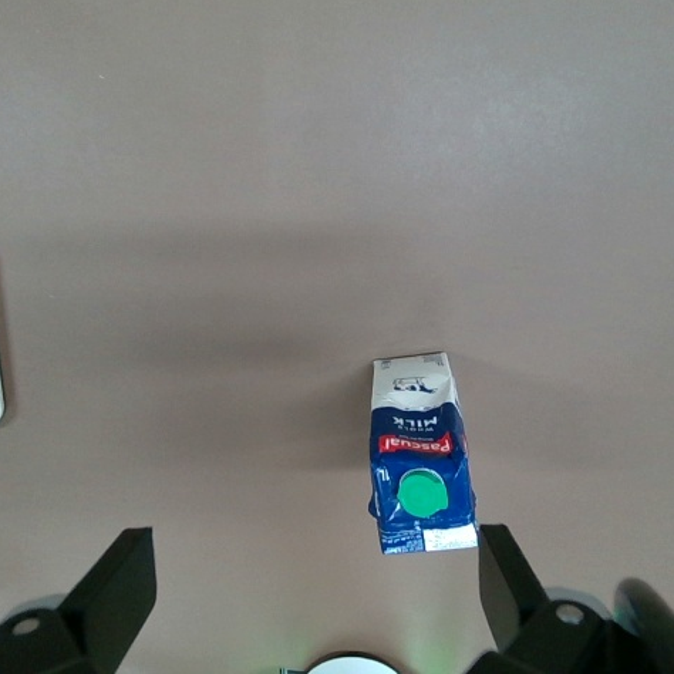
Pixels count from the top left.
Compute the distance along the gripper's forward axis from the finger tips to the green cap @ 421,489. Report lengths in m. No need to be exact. 0.21 m.
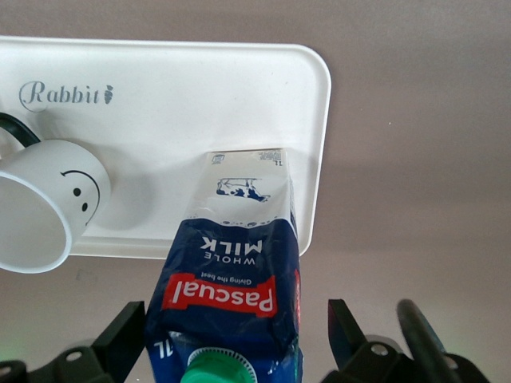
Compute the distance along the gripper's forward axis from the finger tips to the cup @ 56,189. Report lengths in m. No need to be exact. 0.07 m.
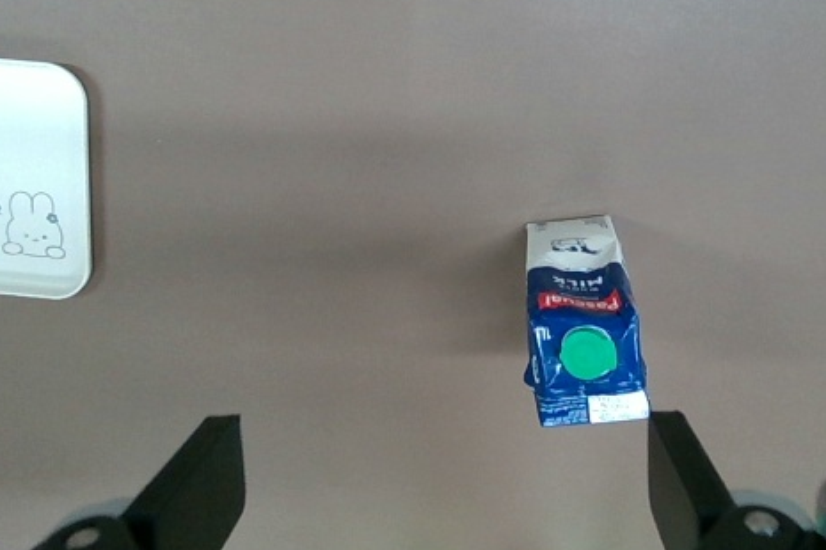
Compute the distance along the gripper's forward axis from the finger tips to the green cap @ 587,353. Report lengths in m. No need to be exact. 0.25 m.
